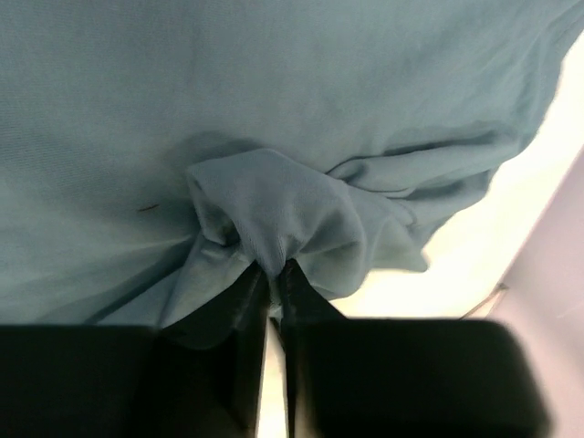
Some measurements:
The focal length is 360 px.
The distance from the camera to the spot at (446,139) comes out to 0.238 m.
Of the spot at (349,96) and the spot at (74,282), the one sitting further away is the spot at (349,96).
From the lens, the t-shirt @ (274,201) is about 0.143 m away.
The spot at (468,258) has a depth from the camera of 0.427 m.
Between the t-shirt @ (274,201) and the spot at (119,151), the distance is 0.058 m.
Of the two, the spot at (119,151) and the spot at (370,179), the farther is the spot at (370,179).
The z-distance from the camera to the spot at (214,64) is 0.119 m.
